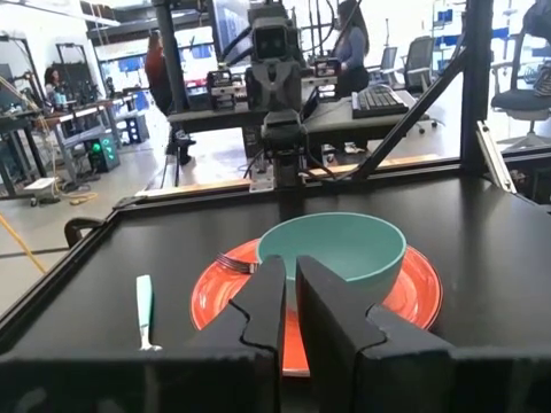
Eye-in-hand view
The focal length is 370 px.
Tell me the distance from the camera to point (378, 263).
Answer:
roughly 39.1cm
Tell me the distance from the viewpoint to point (316, 122).
Answer:
roughly 112.1cm
Point (116, 132) — depth?
Answer:
roughly 472.1cm
the depth at point (543, 168)?
Answer:
roughly 72.3cm
Distance of point (116, 132) relative to point (200, 121)?
Answer:
roughly 408.8cm
how far away is point (200, 121) from the camera in this shot
Answer:
roughly 113.4cm
Estimate how far from the lens point (122, 180) is.
Answer:
roughly 388.4cm
